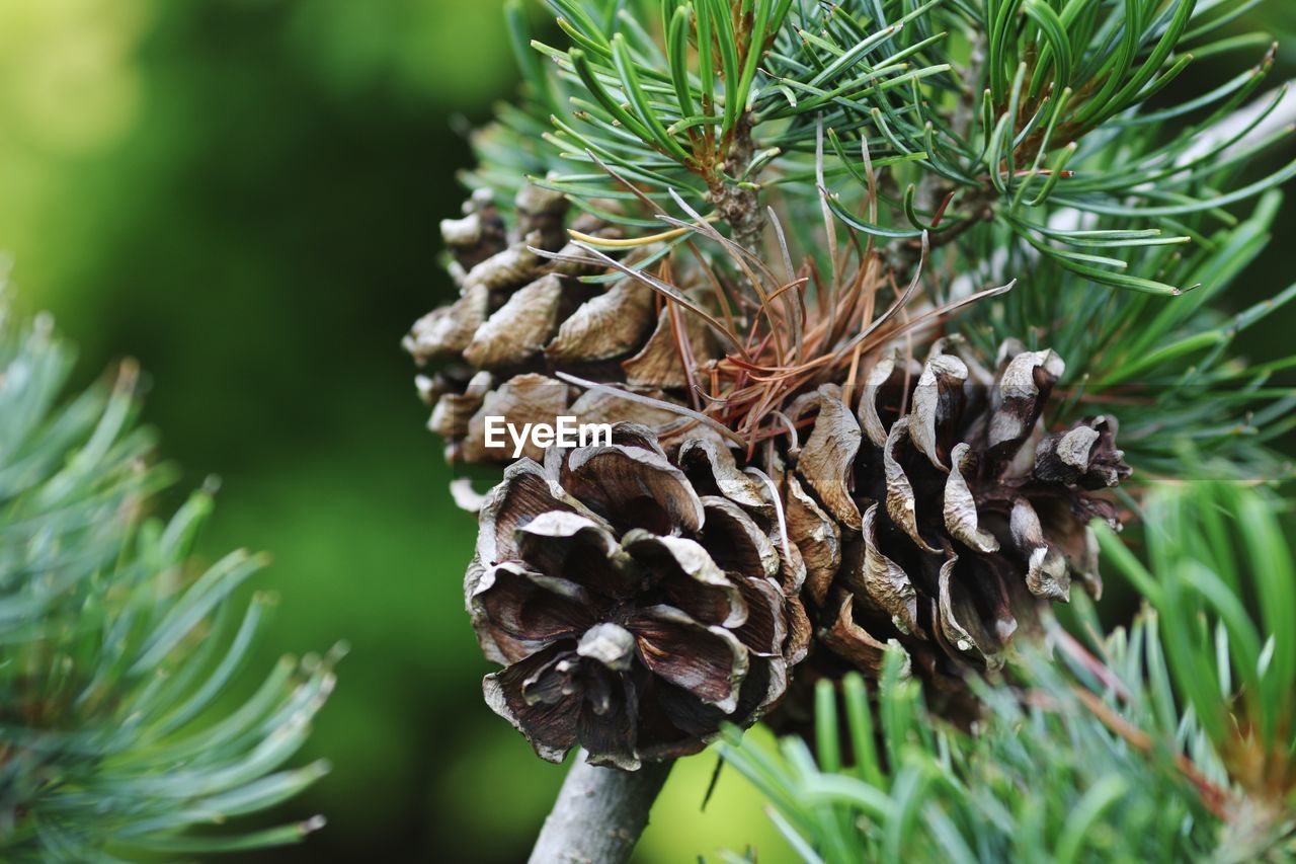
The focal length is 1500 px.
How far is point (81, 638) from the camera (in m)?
0.219
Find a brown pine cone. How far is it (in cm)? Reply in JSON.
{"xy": [944, 507], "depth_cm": 19.6}
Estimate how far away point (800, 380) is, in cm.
21.3
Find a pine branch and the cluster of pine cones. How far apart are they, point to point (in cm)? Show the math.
Pine branch: at (599, 813), depth ~ 21.4 cm
Cluster of pine cones: at (727, 530), depth ~ 19.4 cm
Offset in the image plane ~ 4.5 cm
Depth offset = 21.4 - 19.4 = 2.0 cm
Total distance = sqrt(offset in the image plane**2 + depth offset**2) = sqrt(4.5**2 + 2.0**2) = 4.9 cm
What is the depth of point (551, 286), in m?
0.218
